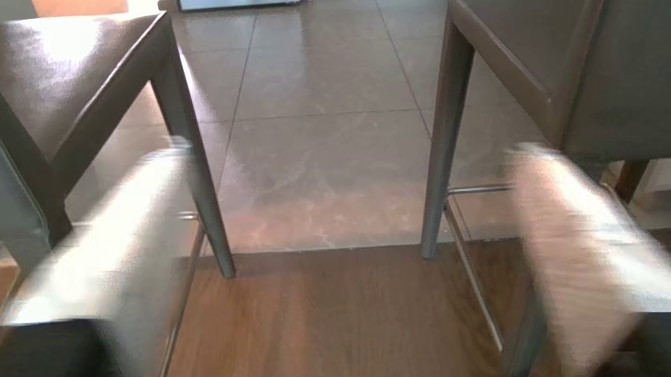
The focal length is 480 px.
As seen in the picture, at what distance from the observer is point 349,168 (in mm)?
1284

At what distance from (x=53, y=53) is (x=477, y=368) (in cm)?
80.7

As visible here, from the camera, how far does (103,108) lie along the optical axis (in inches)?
18.43

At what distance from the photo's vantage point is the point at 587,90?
38.6 cm

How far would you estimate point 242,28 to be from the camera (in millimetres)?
2087

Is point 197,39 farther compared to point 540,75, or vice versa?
point 197,39

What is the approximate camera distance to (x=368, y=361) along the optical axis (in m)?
0.848

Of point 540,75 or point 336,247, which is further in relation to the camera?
point 336,247

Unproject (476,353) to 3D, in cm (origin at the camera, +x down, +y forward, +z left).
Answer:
(29.5, 85.9, -25.1)

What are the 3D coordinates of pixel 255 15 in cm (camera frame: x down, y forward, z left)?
(-82.1, 221.9, 38.0)

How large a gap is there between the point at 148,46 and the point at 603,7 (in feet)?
1.629

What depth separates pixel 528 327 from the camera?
1.842ft

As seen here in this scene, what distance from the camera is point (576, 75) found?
386 millimetres

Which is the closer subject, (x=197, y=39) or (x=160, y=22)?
(x=160, y=22)

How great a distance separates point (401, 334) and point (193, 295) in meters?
0.423

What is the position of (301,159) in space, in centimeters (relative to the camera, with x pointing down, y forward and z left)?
(-8.1, 131.7, 9.5)

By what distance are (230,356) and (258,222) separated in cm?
34.5

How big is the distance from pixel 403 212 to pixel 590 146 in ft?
2.423

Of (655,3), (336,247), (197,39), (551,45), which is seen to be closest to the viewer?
(655,3)

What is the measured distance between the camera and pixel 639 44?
359mm

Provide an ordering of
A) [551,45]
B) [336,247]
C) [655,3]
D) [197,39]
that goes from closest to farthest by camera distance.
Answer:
[655,3] → [551,45] → [336,247] → [197,39]

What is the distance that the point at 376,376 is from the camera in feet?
2.719

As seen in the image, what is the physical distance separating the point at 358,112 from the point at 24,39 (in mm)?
1047
